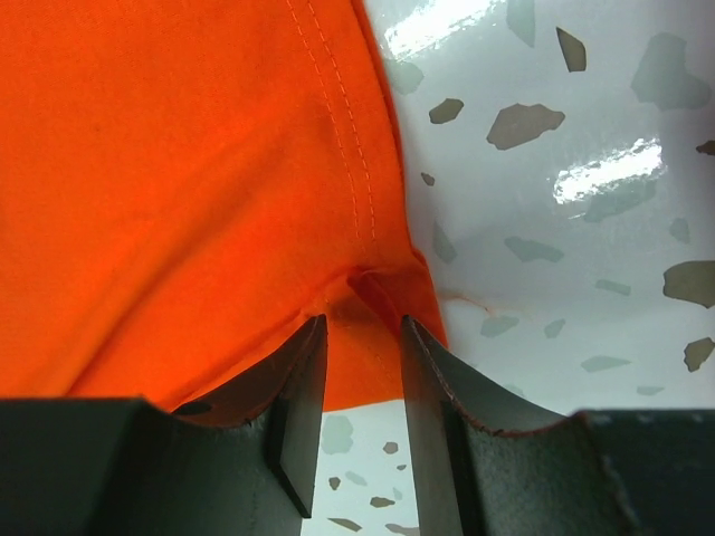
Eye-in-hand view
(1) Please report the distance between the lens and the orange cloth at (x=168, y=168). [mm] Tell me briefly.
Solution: Around 163 mm.
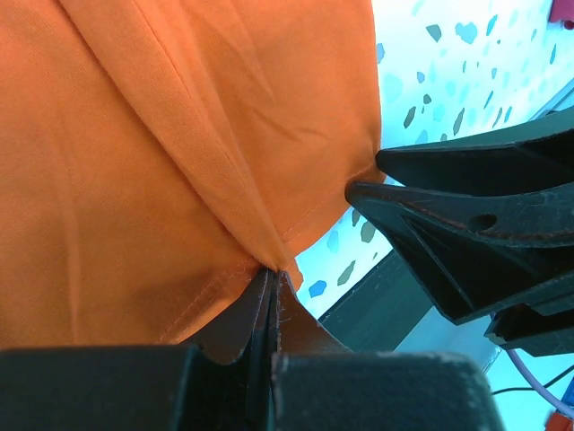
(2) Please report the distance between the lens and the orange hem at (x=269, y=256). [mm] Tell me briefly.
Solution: Around 145 mm.
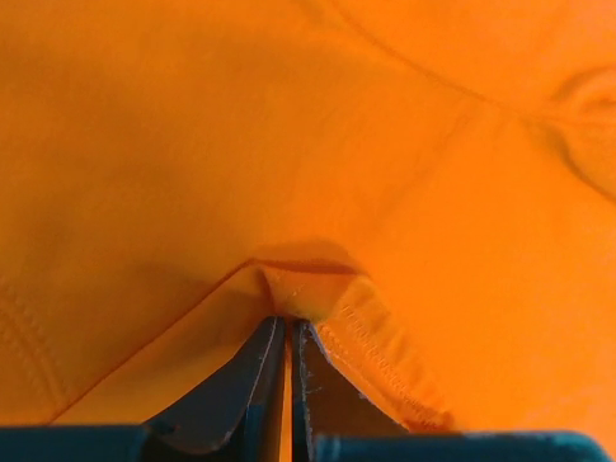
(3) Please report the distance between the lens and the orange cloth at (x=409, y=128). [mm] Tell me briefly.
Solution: Around 150 mm.
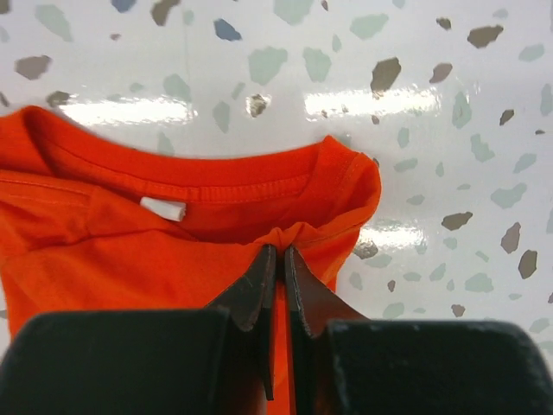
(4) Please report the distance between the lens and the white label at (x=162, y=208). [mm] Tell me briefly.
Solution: Around 205 mm.
